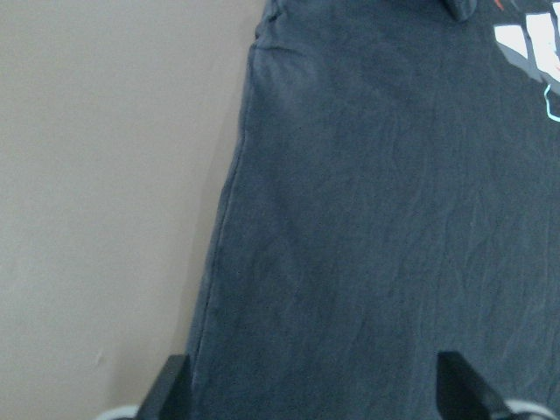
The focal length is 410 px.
**More than 40 centimeters between the camera and the point at (137, 35)? Reply YES or NO.**
NO

**The point at (420, 215): less than 10 centimeters from camera? Reply YES or NO.**
NO

**Depth estimate for the point at (90, 318), please. Use a full sentence.**
From where the picture was taken, the point at (90, 318) is about 19.2 centimeters away.

**In this image, is the point at (197, 24) over 10 centimeters away from the camera? Reply YES or NO.**
YES

**Find the depth of the point at (133, 208). Use a full sentence.**
From the lens, the point at (133, 208) is about 21.8 centimeters away.

**How far into the scene is the point at (220, 233), counting from the camera? Use a full sentence.**
Along the camera's viewing axis, the point at (220, 233) is 23.3 centimeters out.

**Please report the distance between the lens and the point at (232, 55). Use a full sentence.**
In this image, the depth of the point at (232, 55) is roughly 27.9 centimeters.

**Estimate how far the point at (197, 24) lies from the point at (220, 233) in the physical scene. Use a full sentence.**
Taking depth into account, the point at (220, 233) and the point at (197, 24) are 14.5 centimeters apart.

